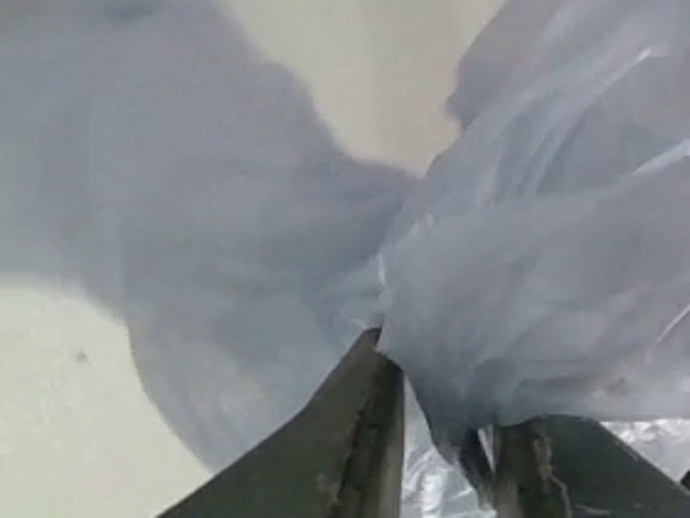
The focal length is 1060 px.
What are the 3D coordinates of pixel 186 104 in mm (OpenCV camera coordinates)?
(-66, -66, 457)

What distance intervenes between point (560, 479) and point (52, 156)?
36.0 cm

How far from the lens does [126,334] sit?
45.1 cm

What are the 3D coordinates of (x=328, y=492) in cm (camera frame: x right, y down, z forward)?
(-0.1, 1.9, 8.8)

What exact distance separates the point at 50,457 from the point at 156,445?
0.159 ft

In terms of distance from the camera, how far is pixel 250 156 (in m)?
0.476

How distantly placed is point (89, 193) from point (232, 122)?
0.242 feet

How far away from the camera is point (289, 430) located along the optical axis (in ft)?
0.341

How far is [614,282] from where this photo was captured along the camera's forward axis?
0.424 ft

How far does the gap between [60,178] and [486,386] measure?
321 mm

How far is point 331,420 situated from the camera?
106 millimetres

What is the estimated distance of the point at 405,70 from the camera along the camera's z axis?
1.796 feet

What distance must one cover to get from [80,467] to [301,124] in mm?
179

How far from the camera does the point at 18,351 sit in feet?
1.374

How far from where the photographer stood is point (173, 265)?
0.443m

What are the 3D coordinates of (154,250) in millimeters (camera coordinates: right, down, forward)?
(-77, -4, 444)

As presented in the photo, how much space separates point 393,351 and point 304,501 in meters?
0.054

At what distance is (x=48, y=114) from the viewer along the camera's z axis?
417 millimetres
